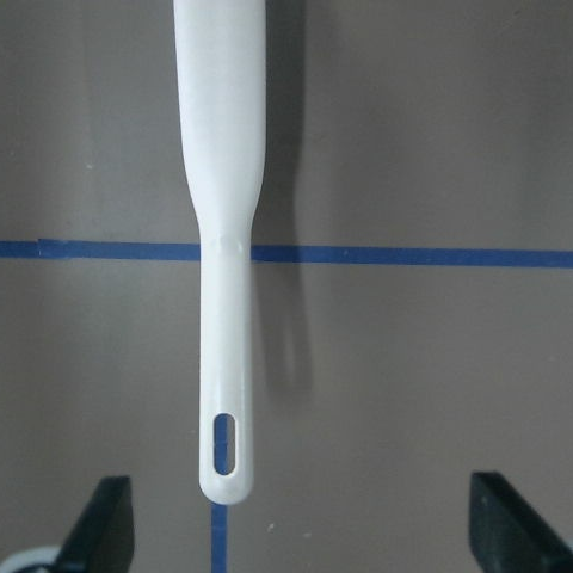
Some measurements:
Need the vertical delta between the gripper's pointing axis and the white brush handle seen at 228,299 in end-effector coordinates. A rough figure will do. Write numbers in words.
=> Up by forty-four millimetres
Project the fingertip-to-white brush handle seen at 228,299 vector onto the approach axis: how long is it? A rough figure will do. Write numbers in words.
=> One hundred three millimetres
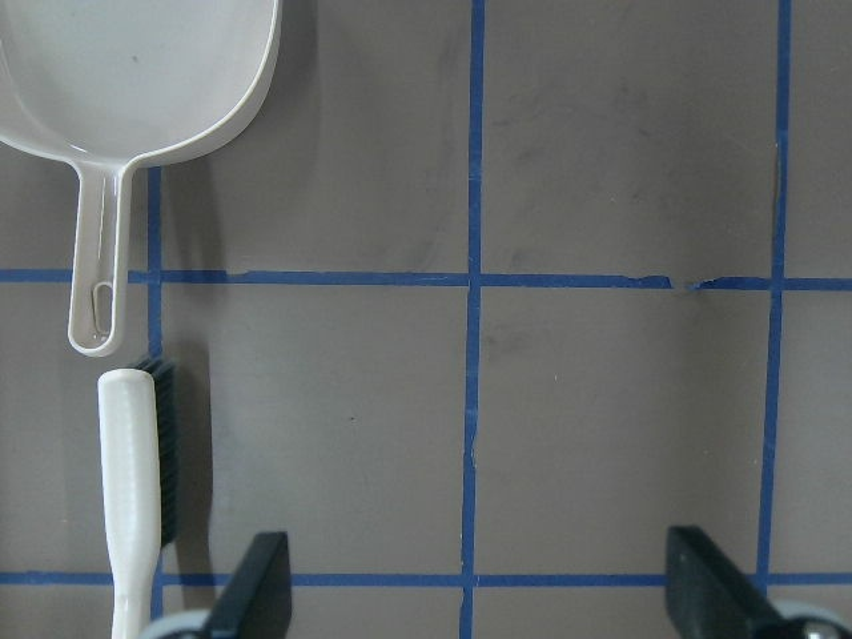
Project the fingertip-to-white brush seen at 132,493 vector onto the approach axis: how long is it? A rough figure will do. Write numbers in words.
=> Two hundred sixty-three millimetres
